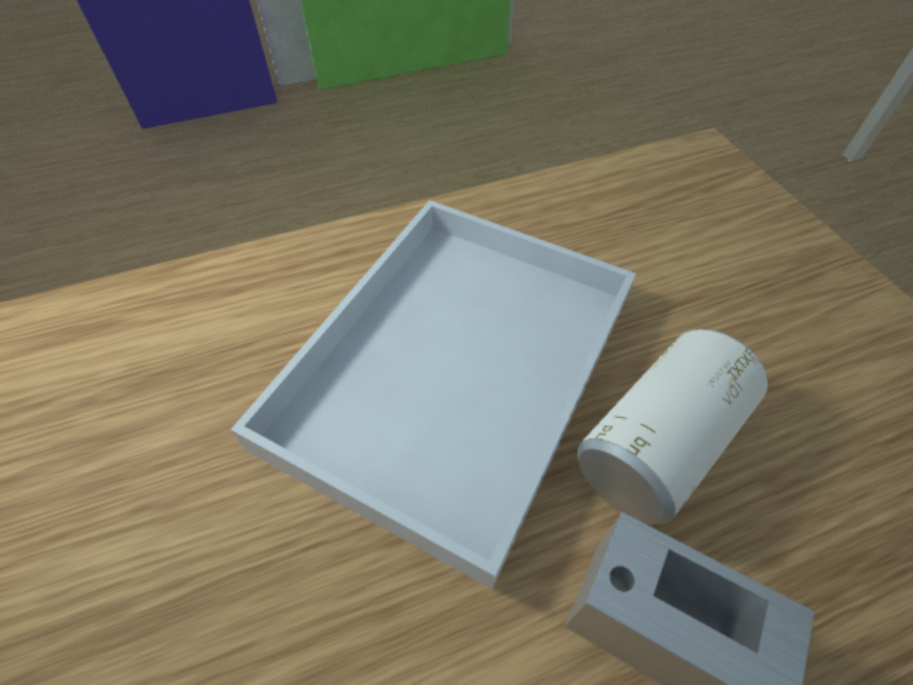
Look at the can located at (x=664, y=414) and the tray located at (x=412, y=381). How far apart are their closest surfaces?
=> 0.5 in
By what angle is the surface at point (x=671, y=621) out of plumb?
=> 90 degrees
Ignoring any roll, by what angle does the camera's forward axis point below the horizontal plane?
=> 54 degrees
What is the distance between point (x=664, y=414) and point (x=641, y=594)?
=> 4.0 in
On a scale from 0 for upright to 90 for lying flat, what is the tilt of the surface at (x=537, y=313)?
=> 90 degrees
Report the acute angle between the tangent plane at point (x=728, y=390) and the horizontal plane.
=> 26 degrees
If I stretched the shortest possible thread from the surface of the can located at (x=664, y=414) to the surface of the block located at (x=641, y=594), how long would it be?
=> 0.8 in
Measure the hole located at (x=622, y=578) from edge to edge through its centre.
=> 0.5 in
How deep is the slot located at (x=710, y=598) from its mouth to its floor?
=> 1.9 in
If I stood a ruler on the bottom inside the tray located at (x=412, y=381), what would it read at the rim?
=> 1.0 in
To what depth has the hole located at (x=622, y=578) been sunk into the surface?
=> 0.6 in
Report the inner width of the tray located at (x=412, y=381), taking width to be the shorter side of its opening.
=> 6.9 in
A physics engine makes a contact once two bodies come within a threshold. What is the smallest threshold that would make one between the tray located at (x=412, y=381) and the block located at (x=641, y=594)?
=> 1.8 in
